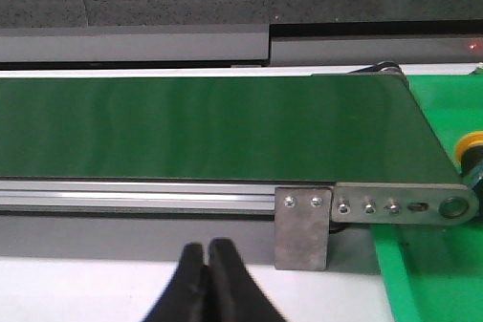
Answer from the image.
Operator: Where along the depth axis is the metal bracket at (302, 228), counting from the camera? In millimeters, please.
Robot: 300
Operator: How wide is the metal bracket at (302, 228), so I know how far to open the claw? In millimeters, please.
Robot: 34
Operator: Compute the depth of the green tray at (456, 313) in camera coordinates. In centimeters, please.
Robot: 28.2
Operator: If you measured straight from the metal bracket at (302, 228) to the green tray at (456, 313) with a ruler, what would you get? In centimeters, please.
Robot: 10.1
